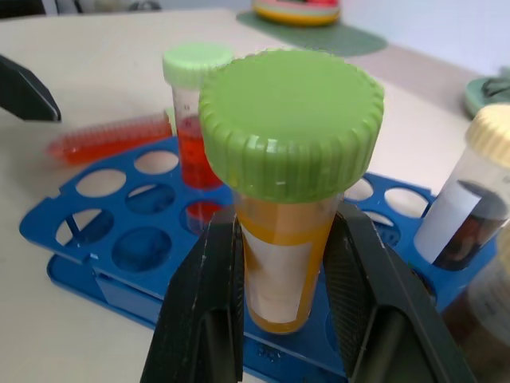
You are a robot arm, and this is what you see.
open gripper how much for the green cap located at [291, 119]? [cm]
3.3 centimeters.
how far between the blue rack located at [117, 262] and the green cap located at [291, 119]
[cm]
12.5 centimeters.
